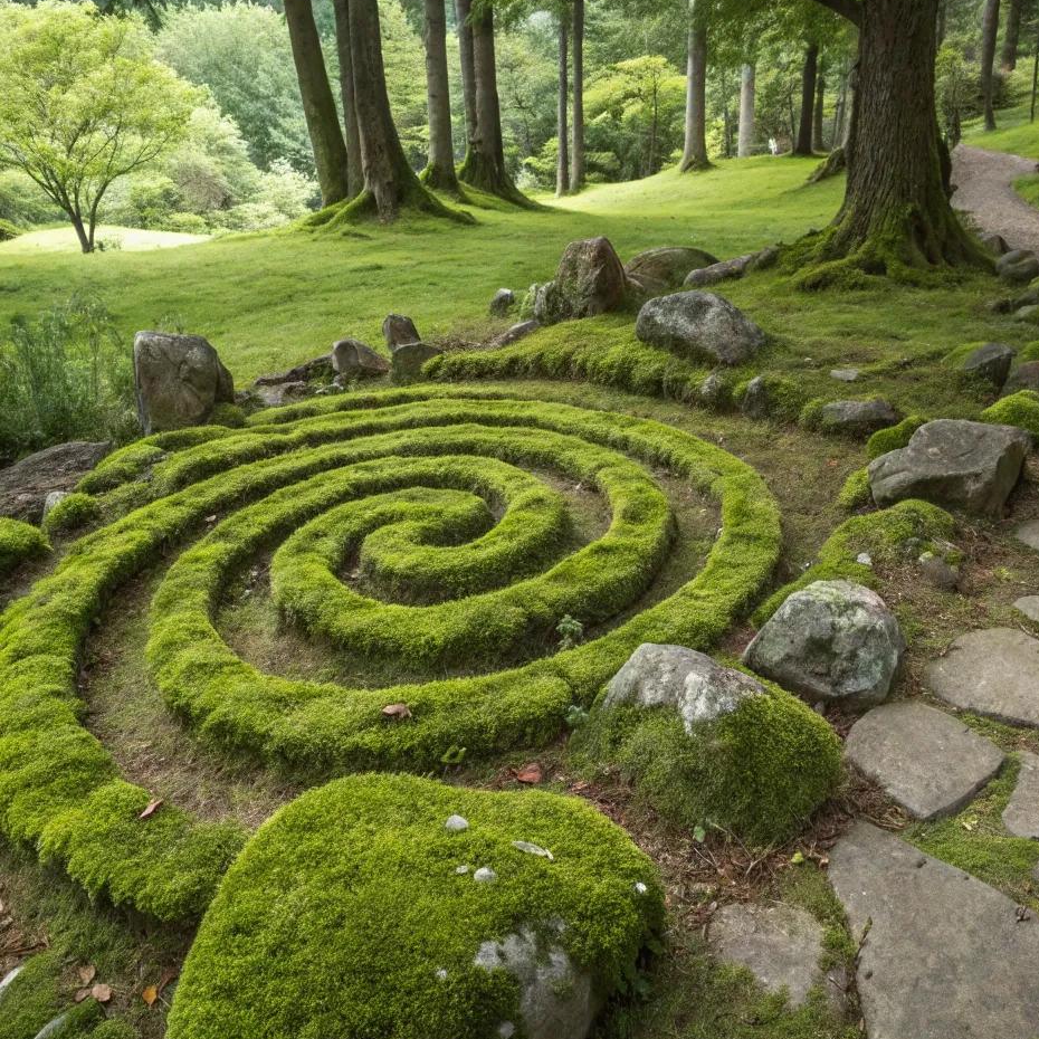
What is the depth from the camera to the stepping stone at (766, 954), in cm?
216.2
